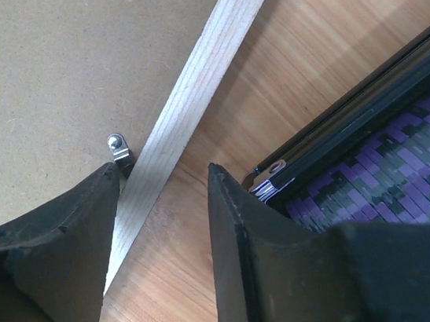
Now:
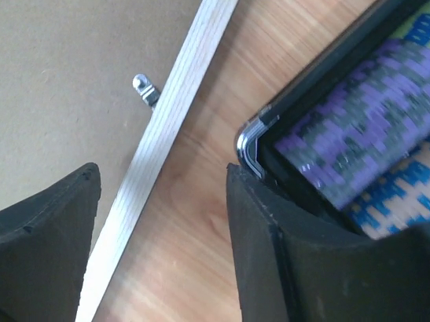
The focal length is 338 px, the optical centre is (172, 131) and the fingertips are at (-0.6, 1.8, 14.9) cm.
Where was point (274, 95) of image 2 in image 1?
[291, 136]
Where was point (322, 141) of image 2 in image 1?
[343, 215]
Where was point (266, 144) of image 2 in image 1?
[276, 206]
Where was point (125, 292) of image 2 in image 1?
[112, 320]
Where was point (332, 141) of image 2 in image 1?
[353, 214]
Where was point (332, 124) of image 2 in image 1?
[357, 194]
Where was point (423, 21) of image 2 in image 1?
out of view
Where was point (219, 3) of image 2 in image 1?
[219, 42]
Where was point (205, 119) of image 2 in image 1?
[206, 152]
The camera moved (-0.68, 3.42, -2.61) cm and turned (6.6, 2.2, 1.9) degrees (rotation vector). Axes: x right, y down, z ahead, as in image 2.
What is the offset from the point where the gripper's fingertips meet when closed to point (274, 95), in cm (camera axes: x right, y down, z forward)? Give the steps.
Match in image 1: (291, 136)
Lens distortion: small
Without the rotation = (291, 136) rotated by (-6.6, -2.2, -1.9) degrees = (278, 171)
Parallax in y = 171 - 95 = 76 px
Pixels from centre = 171 - 131 = 40 px
Depth = (focal length · move down - pixels from centre · move ahead) / parallax = (338 · 3.42 - 40 · (-2.61)) / 76 = (1155.96 - (-104.4)) / 76 = 1260.36 / 76 = 16.6 cm
Right of the camera = (x - centre x) · depth / focal length = (274 - 172) · 16.6 / 338 = 5.0 cm
Down from the camera = (y - centre y) · depth / focal length = (95 - 131) · 16.6 / 338 = -1.8 cm
From the fingertips = (right, down, depth) - fingertips = (5.0, -1.8, 16.6) - (-0.6, 1.8, 14.9) = (5.6, -3.6, 1.7) cm
Between the fingers? no
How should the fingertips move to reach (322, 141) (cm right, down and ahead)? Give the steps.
Match in image 1: (343, 215)
Lens distortion: small
Without the rotation = (343, 215) rotated by (-6.6, -2.2, -1.9) degrees = (336, 250)
Parallax in y = 250 - 141 = 109 px
Pixels from centre = 250 - 131 = 119 px
Depth = (focal length · move down - pixels from centre · move ahead) / parallax = (338 · 3.42 - 119 · (-2.61)) / 109 = (1155.96 - (-310.59)) / 109 = 1466.55 / 109 = 13.5 cm
Right of the camera = (x - centre x) · depth / focal length = (322 - 172) · 13.5 / 338 = 6.0 cm
Down from the camera = (y - centre y) · depth / focal length = (141 - 131) · 13.5 / 338 = 0.4 cm
From the fingertips = (right, down, depth) - fingertips = (6.0, 0.4, 13.5) - (-0.6, 1.8, 14.9) = (6.6, -1.4, -1.4) cm
Between the fingers? no
